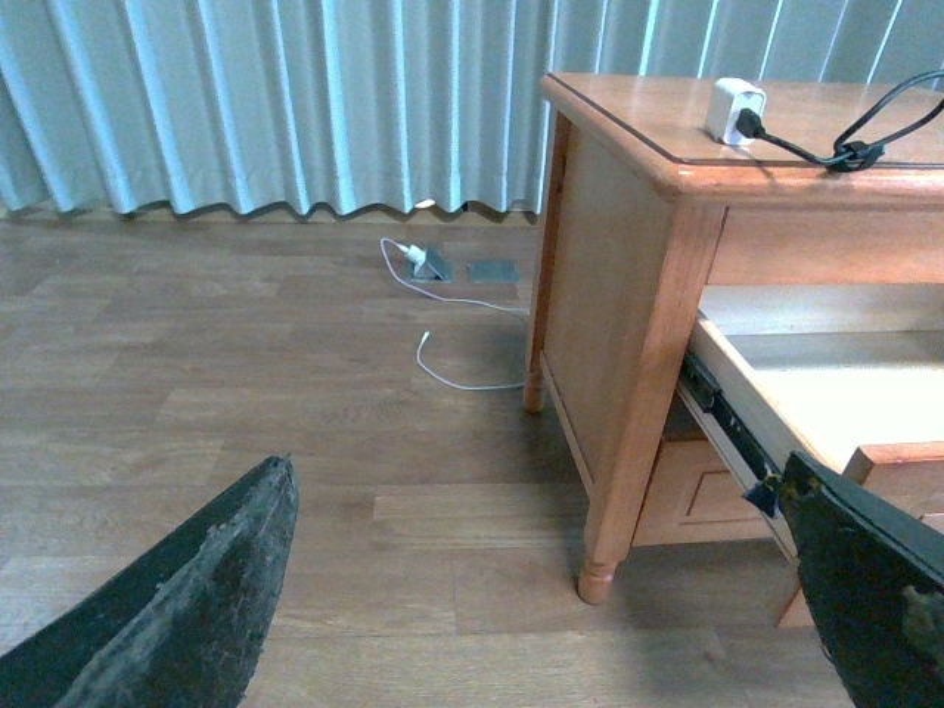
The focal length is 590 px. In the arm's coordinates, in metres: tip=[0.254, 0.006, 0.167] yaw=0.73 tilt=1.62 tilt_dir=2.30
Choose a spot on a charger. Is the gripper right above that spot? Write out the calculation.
Charger: at (733, 111)
Spot straight below the gripper: below the picture
Error right in the picture ≈ 0.174 m
Error up in the picture ≈ 0.357 m
Picture right, in the arm's axes = (cos(yaw), sin(yaw)) = (cos(0.73), sin(0.73)) = (0.745, 0.667)
Picture up, in the arm's axes = (-sin(yaw), cos(yaw)) = (-0.667, 0.745)
Move = error right × picture right + error up × picture up = 0.174 × (0.745, 0.667) + 0.357 × (-0.667, 0.745) = (-0.108, 0.382) m
New position = tip + move = (0.254, 0.006) + (-0.108, 0.382) = (0.146, 0.388) m
Length of the move = √((-0.108)² + 0.382²) = 0.397 m
Lined up (within 0.02 m)? 0.397 ≥ 0.02, so no
